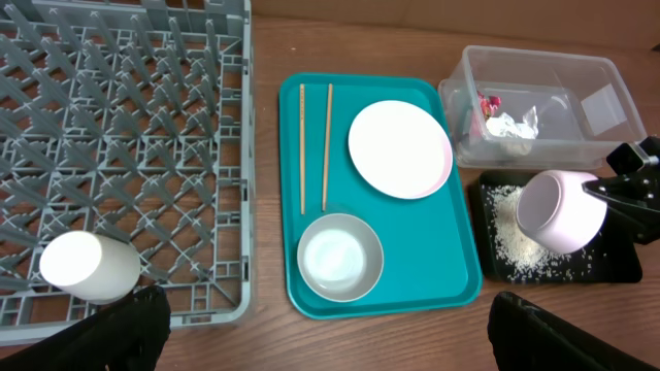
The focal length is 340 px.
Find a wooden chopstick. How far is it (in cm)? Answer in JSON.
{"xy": [328, 117], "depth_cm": 58.4}
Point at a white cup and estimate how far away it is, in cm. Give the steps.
Position in the image: (88, 263)
Edge pixels: (45, 250), (135, 283)
Apparent span = √((135 - 45)² + (283 - 250)²) = 96 px
Physical span ≈ 9.9 cm
Depth = focal length × physical span / apparent span = 340 × 9.9 / 96 = 35.1 cm
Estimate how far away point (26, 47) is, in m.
0.521
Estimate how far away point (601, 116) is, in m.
0.633
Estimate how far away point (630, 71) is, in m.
0.784
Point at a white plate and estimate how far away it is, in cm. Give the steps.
Position in the image: (399, 147)
Edge pixels: (361, 111), (439, 188)
Apparent span = √((439 - 361)² + (188 - 111)²) = 110 px
Physical span ≈ 18.6 cm
Depth = focal length × physical span / apparent span = 340 × 18.6 / 110 = 57.5 cm
